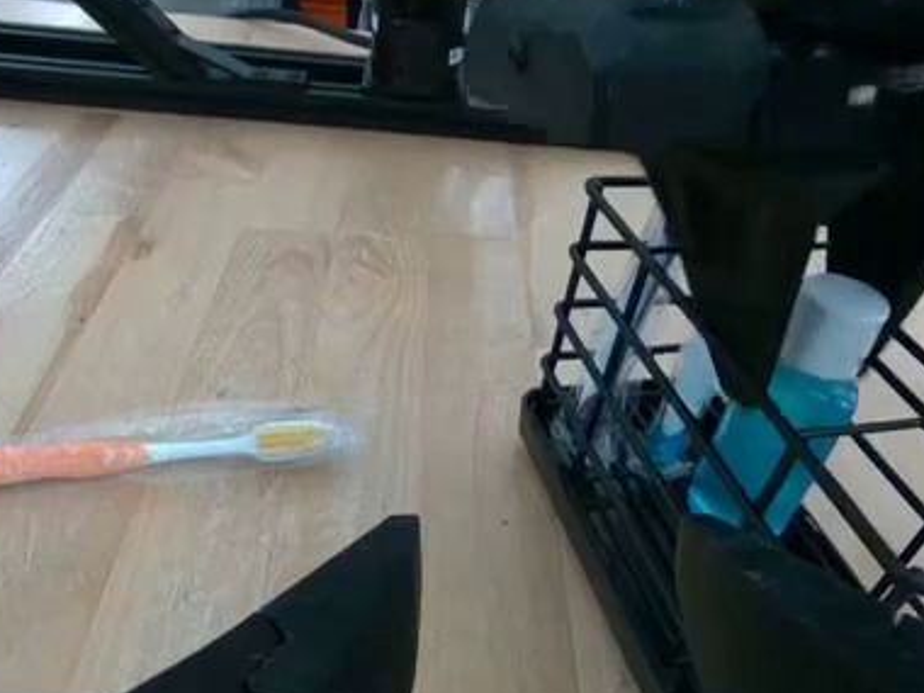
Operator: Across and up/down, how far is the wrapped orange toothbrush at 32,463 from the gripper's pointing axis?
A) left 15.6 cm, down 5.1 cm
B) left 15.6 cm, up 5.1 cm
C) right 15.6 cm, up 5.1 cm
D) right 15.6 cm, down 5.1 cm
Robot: A
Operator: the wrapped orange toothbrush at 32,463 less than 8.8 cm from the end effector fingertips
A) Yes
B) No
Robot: B
